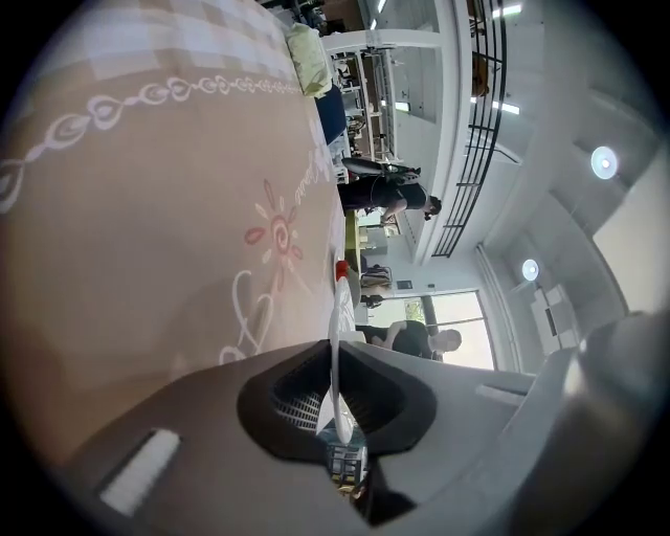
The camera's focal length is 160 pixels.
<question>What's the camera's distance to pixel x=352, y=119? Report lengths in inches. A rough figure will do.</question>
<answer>83 inches from the camera.</answer>
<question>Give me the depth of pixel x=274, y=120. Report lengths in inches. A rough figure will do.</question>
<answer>That's 6 inches.</answer>
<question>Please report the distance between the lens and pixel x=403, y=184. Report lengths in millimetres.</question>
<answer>Around 1411 millimetres.</answer>
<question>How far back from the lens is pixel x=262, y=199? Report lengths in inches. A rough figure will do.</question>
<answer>5 inches.</answer>
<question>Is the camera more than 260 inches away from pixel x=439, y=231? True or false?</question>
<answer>False</answer>
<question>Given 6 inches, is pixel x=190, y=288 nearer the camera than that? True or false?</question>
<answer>True</answer>
